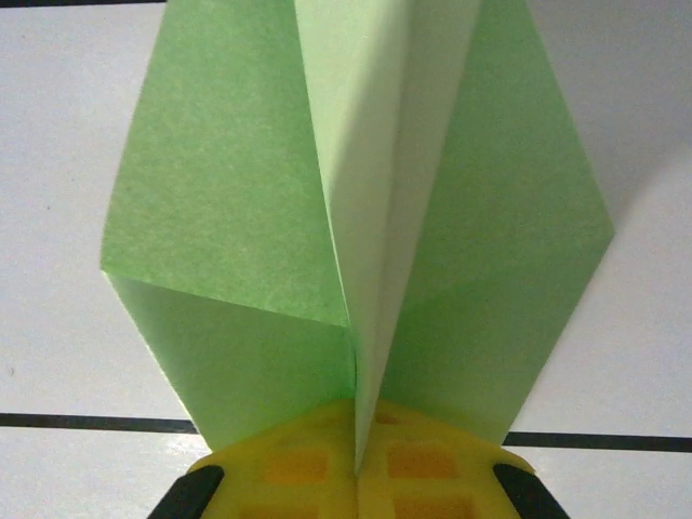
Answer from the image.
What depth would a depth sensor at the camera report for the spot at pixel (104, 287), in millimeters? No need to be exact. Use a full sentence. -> The picture puts the spot at pixel (104, 287) at a depth of 102 mm.
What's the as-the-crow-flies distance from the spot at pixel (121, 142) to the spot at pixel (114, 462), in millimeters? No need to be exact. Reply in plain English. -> Straight-line distance, the spot at pixel (121, 142) to the spot at pixel (114, 462): 83 mm.
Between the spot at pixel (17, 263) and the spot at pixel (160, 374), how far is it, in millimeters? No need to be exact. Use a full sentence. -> From the spot at pixel (160, 374) to the spot at pixel (17, 263) it is 44 mm.
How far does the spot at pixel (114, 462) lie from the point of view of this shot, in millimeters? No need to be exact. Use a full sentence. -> The spot at pixel (114, 462) appears at a camera distance of 113 mm.
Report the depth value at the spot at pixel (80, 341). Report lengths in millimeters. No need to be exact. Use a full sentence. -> The distance between the lens and the spot at pixel (80, 341) is 106 mm.
